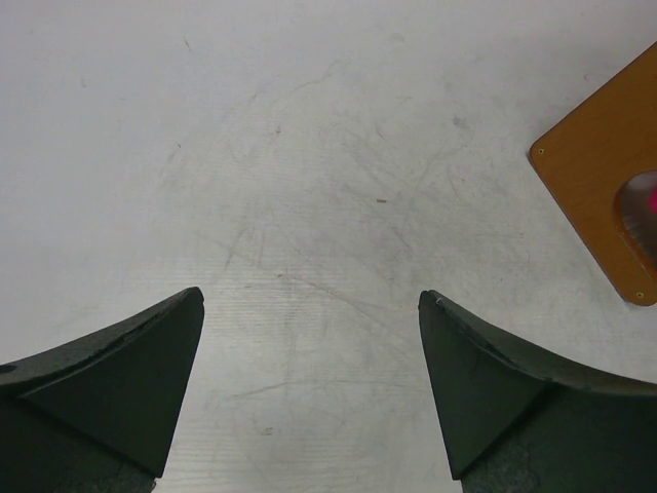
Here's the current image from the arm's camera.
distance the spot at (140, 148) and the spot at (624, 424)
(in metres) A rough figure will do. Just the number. 0.41
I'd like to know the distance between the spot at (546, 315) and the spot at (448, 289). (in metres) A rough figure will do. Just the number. 0.10
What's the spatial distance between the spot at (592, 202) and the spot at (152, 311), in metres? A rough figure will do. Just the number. 0.41
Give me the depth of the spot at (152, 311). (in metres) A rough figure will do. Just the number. 0.12
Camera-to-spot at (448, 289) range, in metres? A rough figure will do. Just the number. 0.38
